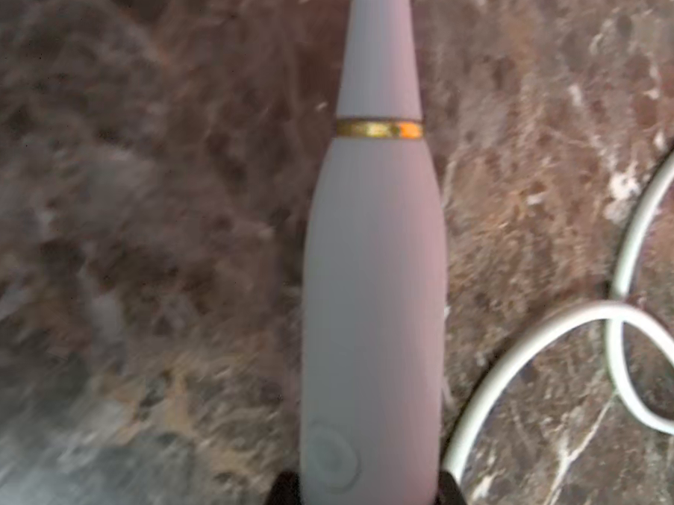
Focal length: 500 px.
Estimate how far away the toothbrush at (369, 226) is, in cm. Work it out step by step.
True size ≈ 2.0 cm
Opposite edges: (309, 225), (444, 228)
Size in pixels = √((444 − 309)² + (228 − 225)²) = 135 px
Depth = focal length × true size ÷ size in pixels = 500 × 2.0 ÷ 135 = 7.4 cm
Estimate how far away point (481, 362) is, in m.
0.181
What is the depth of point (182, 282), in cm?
11.3
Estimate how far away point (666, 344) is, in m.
0.236
